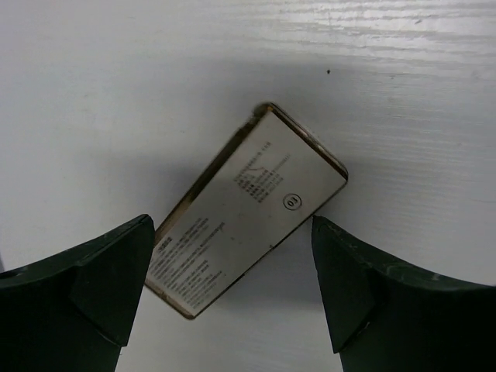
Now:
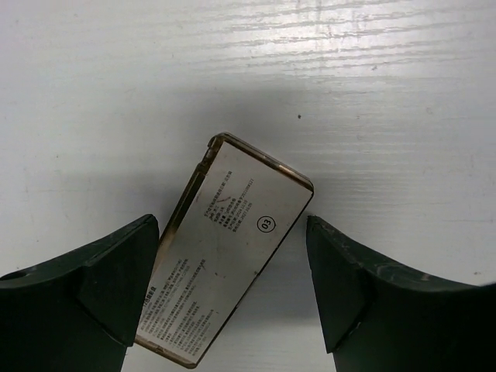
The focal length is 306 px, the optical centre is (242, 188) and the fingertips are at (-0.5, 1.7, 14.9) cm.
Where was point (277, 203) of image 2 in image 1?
[307, 183]
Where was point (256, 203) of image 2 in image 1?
[287, 179]
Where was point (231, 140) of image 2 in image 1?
[276, 111]
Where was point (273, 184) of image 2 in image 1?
[308, 164]
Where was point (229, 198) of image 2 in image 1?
[262, 169]
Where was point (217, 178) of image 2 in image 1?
[254, 146]
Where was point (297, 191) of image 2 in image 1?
[331, 175]
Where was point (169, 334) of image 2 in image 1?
[175, 284]
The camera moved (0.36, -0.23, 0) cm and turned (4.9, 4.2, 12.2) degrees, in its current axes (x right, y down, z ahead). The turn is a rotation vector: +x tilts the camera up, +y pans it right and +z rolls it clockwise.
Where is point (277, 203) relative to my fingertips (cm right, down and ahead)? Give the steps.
In image 1: (307, 183)
Lens distortion: small
With the camera's turn undone = (307, 183) rotated by (-4.9, -4.2, -12.2) degrees = (284, 198)
Shift in x = 284 - 277 = 7 px, too small to triangulate
Estimated depth ≈ 13.8 cm
Right of the camera = (x - centre x) × depth / focal length = (277 - 242) × 13.8 / 306 = 1.6 cm
Down from the camera = (y - centre y) × depth / focal length = (203 - 188) × 13.8 / 306 = 0.7 cm
Offset = (right, down, depth) - fingertips = (1.6, 0.7, 13.8) - (-0.5, 1.7, 14.9) = (2.1, -1.0, -1.1) cm
Would closing now pinch that exact spot? maybe
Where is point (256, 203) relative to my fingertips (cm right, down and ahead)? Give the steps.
In image 1: (287, 179)
Lens distortion: small
With the camera's turn undone = (287, 179) rotated by (-4.9, -4.2, -12.2) degrees = (264, 198)
Shift in x = 264 - 256 = 8 px, too small to triangulate
Estimated depth ≈ 13.9 cm
Right of the camera = (x - centre x) × depth / focal length = (256 - 242) × 13.9 / 306 = 0.6 cm
Down from the camera = (y - centre y) × depth / focal length = (203 - 188) × 13.9 / 306 = 0.7 cm
Offset = (right, down, depth) - fingertips = (0.6, 0.7, 13.9) - (-0.5, 1.7, 14.9) = (1.1, -1.0, -1.0) cm
Would closing now pinch that exact spot? maybe
